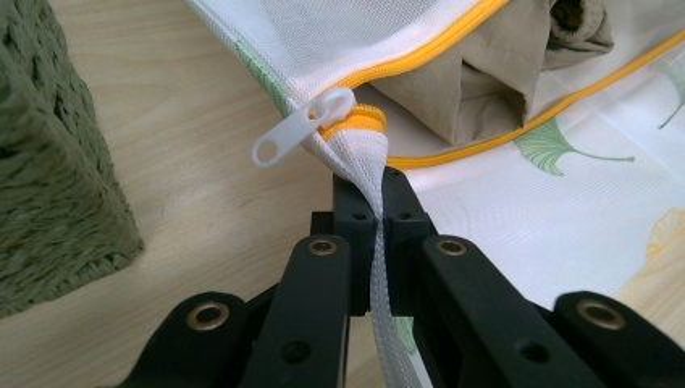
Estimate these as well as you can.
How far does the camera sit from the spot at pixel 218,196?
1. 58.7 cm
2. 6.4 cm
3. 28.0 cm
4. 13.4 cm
4. 13.4 cm
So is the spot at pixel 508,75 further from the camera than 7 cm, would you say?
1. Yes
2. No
1. Yes
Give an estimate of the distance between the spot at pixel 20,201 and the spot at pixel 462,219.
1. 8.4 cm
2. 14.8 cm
2. 14.8 cm
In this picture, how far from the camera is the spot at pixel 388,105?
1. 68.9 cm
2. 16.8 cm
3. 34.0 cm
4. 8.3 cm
2. 16.8 cm
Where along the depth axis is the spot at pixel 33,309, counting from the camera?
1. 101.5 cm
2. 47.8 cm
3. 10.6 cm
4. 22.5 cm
3. 10.6 cm
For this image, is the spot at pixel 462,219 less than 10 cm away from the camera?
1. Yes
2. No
2. No
